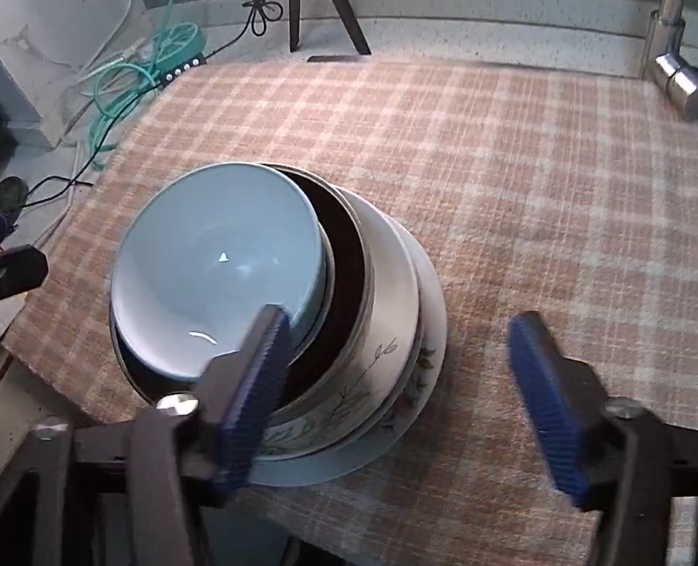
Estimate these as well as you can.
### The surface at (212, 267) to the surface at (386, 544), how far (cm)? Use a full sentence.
The surface at (212, 267) and the surface at (386, 544) sit about 18.7 centimeters from each other.

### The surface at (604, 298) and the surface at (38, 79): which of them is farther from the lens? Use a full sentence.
Of the surface at (604, 298) and the surface at (38, 79), the more distant from the viewpoint is the surface at (38, 79).

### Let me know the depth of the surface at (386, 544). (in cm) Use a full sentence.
The distance between the lens and the surface at (386, 544) is 24.2 centimeters.

